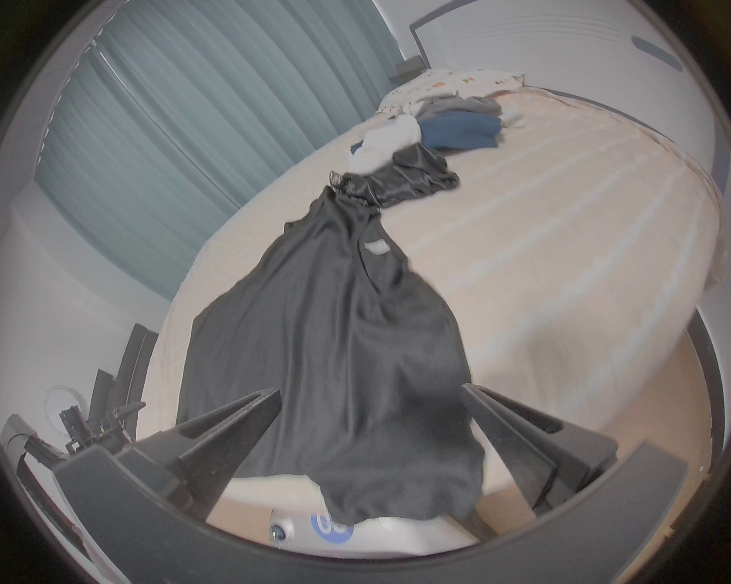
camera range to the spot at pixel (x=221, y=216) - 142.5 centimeters
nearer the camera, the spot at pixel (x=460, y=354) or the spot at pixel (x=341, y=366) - the spot at pixel (x=460, y=354)
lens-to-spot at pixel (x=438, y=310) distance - 18.6 centimeters
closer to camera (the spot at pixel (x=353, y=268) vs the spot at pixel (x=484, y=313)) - the spot at pixel (x=484, y=313)
